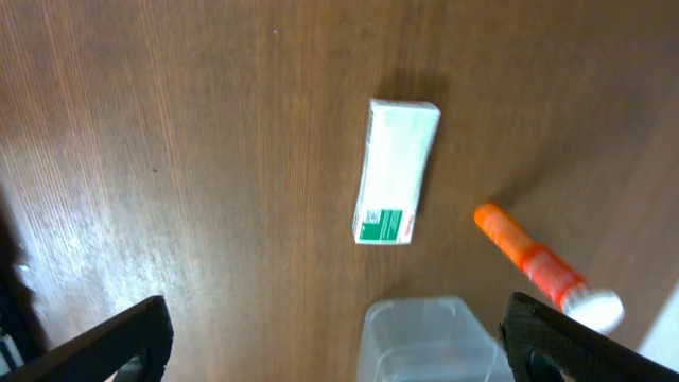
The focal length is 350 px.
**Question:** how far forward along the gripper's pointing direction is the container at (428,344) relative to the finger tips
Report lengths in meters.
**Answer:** 0.147

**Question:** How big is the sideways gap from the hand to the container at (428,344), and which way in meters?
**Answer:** right: 0.079

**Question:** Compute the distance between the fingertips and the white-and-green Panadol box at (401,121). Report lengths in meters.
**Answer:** 0.189

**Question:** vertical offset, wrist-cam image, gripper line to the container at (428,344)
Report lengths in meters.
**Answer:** down: 0.188

